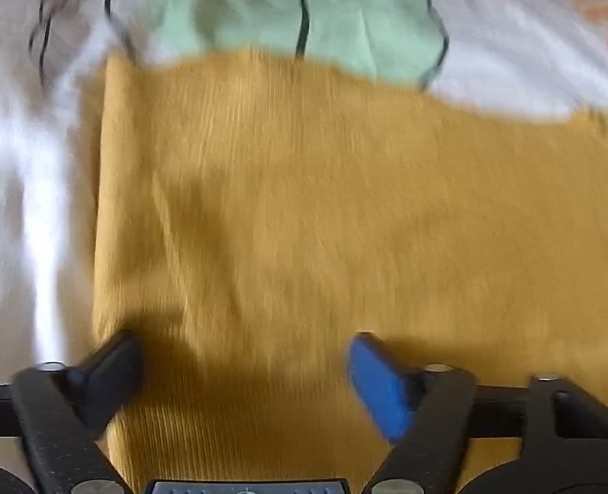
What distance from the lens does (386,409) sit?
110mm

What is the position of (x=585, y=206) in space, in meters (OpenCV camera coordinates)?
(0.148, -0.019, 0.235)

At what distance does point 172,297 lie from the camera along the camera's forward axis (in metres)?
0.150

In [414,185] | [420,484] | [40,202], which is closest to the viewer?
[420,484]

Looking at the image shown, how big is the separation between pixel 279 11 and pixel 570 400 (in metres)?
0.295

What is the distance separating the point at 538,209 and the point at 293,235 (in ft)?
0.409

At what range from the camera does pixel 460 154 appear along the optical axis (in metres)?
0.234

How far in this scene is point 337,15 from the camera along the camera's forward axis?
12.07 inches

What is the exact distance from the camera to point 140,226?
0.532ft

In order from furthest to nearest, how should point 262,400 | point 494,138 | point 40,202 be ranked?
point 494,138, point 40,202, point 262,400

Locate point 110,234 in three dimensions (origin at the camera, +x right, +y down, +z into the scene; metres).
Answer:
(-0.063, -0.004, 0.158)

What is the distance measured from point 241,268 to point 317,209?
4.3 cm

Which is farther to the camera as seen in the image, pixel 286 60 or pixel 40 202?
pixel 286 60

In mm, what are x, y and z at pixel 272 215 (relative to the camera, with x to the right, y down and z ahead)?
(-11, -11, 183)

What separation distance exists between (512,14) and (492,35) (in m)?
0.070

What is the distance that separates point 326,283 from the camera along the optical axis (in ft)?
0.563

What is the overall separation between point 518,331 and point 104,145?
177 mm

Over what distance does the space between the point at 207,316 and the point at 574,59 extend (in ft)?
1.248

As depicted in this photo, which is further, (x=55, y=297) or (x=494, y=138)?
(x=494, y=138)

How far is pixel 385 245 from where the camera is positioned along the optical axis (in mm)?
189

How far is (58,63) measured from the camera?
0.220 meters

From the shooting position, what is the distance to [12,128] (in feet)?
0.595

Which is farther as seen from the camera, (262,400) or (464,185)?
(464,185)
